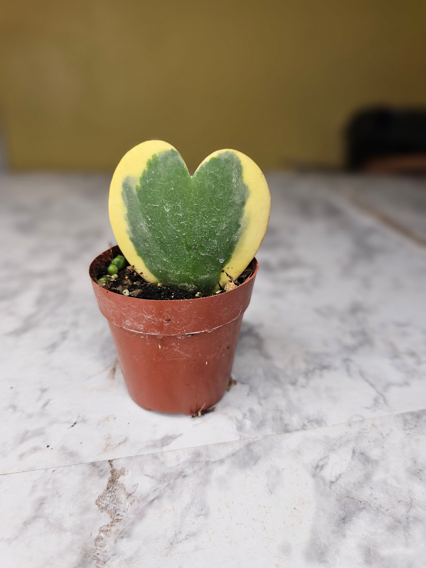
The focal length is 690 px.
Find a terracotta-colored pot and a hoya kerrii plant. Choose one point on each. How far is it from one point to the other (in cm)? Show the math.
Terracotta-colored pot: pixel (174, 343), depth ≈ 25.6 cm
Hoya kerrii plant: pixel (187, 216), depth ≈ 25.6 cm
Gap across the image ≈ 4.7 cm
Depth gap = 25.6 − 25.6 = 0.0 cm
Total distance = √(gap across the image² + depth gap²) = √(4.7² + 0.0²) = 4.7 cm
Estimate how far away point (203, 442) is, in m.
0.261
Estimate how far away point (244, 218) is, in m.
0.258
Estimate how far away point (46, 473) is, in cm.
24.8
